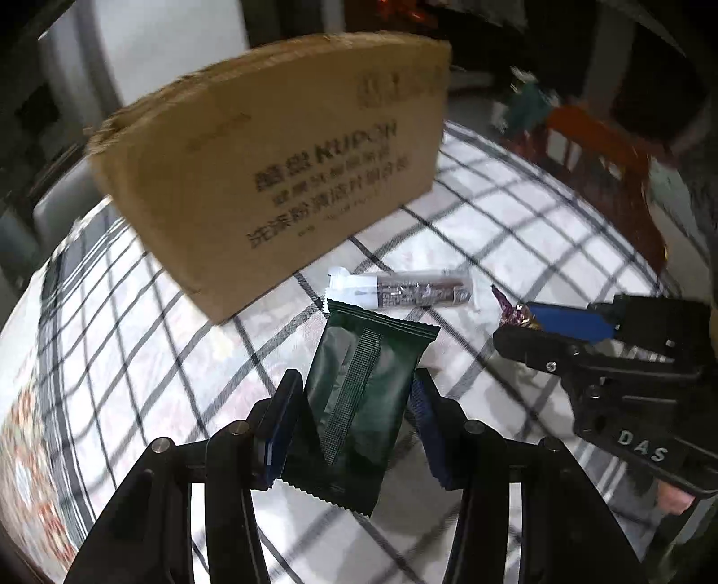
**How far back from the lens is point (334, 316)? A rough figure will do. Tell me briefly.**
Looking through the camera, point (334, 316) is about 13 cm away.

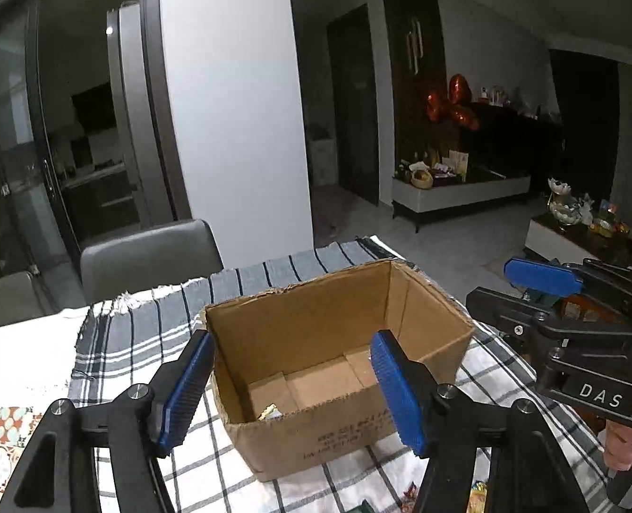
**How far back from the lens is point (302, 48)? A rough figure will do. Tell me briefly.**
Looking through the camera, point (302, 48) is about 288 cm away.

